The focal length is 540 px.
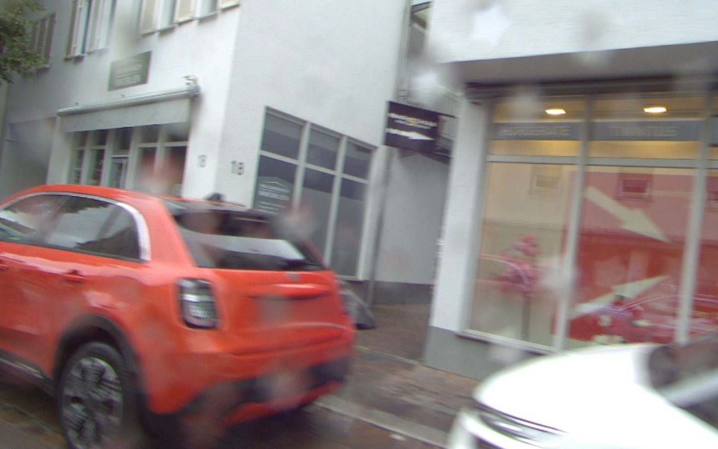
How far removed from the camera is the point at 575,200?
642cm

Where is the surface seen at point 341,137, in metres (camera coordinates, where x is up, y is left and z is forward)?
(1.60, 0.31, 10.39)

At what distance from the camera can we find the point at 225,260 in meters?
3.52

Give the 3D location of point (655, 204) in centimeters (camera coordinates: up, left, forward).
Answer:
(23, -343, 592)

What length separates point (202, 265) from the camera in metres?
3.10

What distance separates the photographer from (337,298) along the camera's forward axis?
3.88 meters

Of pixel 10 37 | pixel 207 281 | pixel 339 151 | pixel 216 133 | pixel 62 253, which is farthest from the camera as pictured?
pixel 10 37

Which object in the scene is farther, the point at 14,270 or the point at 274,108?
the point at 274,108

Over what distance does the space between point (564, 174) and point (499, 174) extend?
0.82 m

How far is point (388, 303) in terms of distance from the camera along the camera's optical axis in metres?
11.6

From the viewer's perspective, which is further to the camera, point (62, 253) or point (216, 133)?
point (216, 133)

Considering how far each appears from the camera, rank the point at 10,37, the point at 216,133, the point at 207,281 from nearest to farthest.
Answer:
the point at 207,281, the point at 216,133, the point at 10,37

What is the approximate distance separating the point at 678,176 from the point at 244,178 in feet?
20.6

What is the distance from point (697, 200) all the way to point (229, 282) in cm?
431

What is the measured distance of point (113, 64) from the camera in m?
11.8

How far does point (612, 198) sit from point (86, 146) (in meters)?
10.9

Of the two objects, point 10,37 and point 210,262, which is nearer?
point 210,262

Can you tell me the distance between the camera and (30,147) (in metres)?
17.0

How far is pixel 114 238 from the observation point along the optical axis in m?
3.32

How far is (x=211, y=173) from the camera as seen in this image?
8.69m

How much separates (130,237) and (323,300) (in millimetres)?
1228

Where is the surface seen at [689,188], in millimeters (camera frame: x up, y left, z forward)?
(387, -3720, 5713)

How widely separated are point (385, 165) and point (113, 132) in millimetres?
5634
